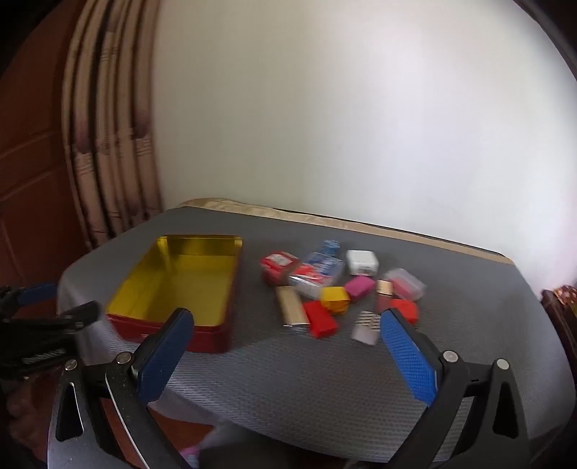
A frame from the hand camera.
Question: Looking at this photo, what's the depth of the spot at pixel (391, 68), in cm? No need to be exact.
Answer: About 41 cm from the camera.

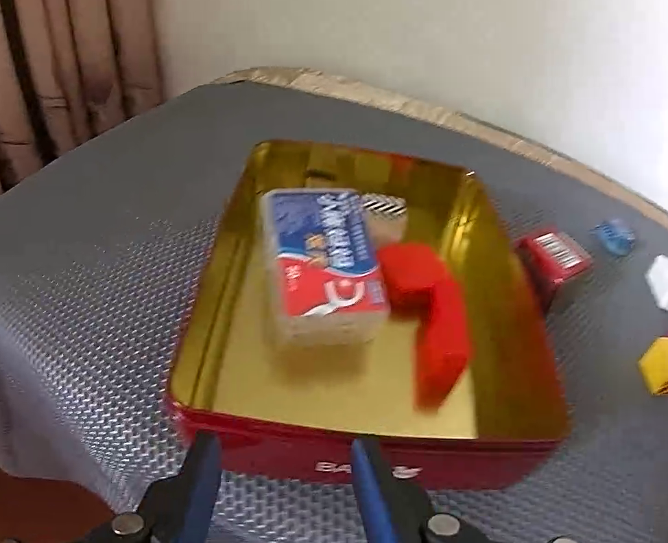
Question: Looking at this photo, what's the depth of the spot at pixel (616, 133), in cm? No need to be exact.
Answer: About 49 cm from the camera.

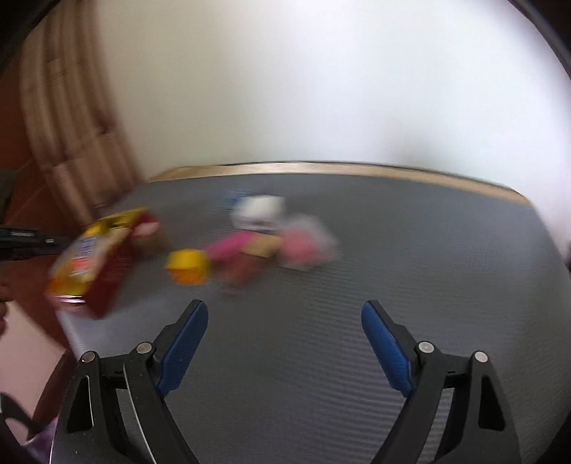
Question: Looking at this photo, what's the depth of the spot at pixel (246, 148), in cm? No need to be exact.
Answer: About 57 cm from the camera.

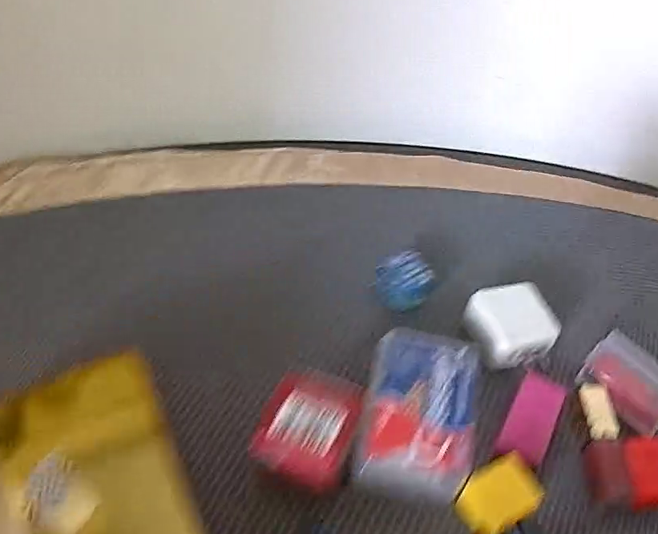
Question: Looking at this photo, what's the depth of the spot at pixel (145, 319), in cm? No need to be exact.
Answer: About 33 cm from the camera.

